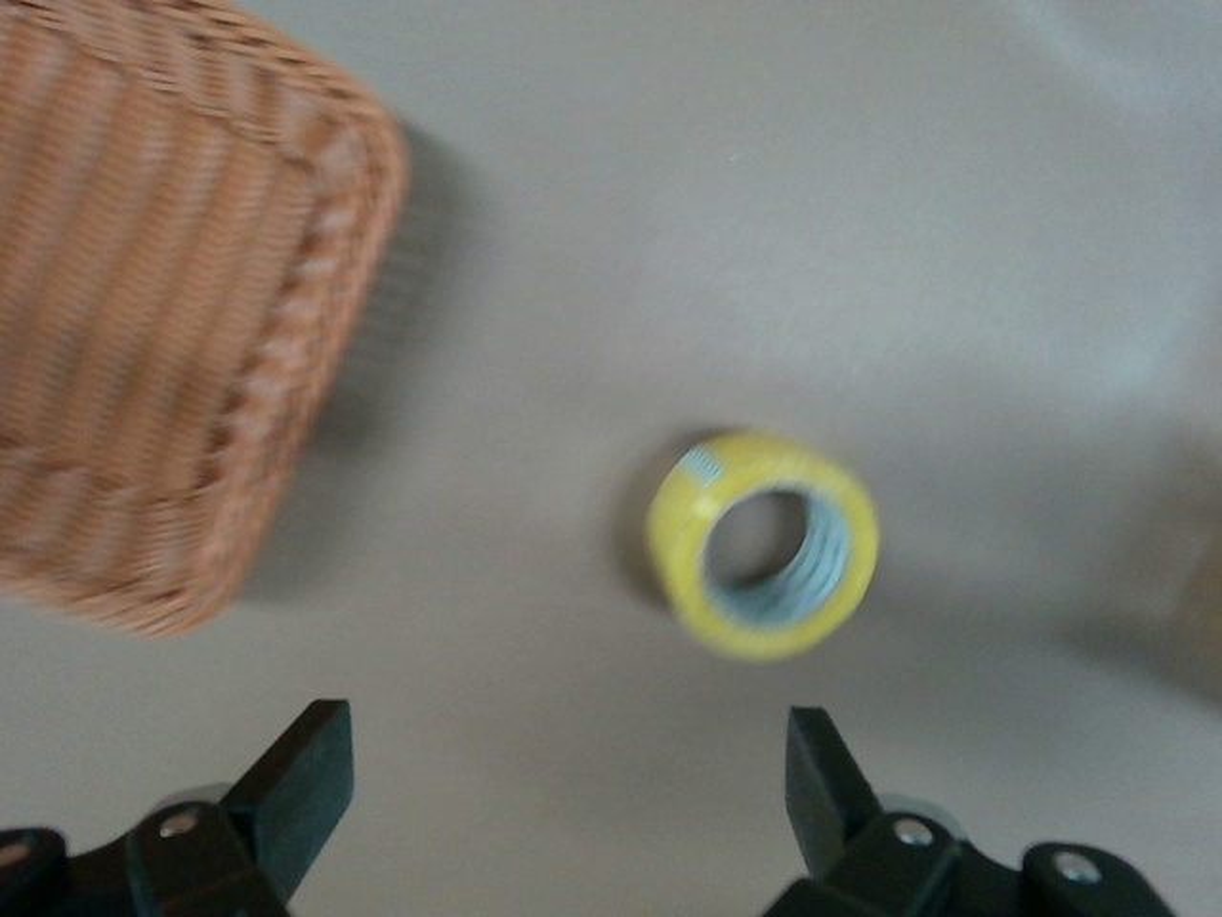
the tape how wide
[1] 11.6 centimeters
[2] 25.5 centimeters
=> 1
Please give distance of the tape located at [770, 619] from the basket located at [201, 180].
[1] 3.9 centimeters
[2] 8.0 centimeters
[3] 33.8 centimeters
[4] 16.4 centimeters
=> 3
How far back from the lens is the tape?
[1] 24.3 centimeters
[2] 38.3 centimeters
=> 2
